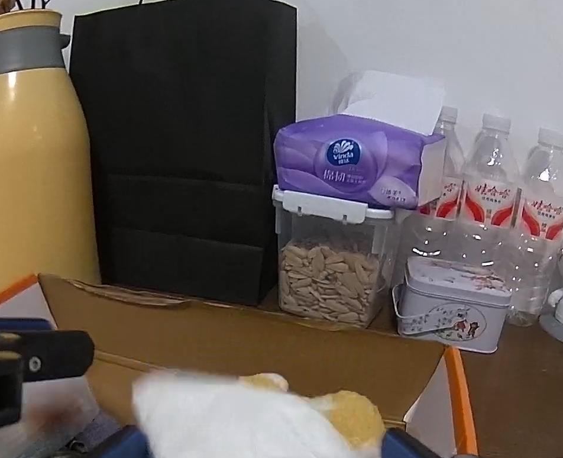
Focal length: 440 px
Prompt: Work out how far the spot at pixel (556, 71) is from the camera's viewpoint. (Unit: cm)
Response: 41.6 cm

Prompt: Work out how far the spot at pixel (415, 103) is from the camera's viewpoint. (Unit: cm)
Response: 40.6 cm

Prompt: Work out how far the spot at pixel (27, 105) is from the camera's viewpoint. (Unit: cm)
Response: 34.2 cm

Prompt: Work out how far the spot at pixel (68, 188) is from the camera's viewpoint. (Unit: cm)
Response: 38.2 cm

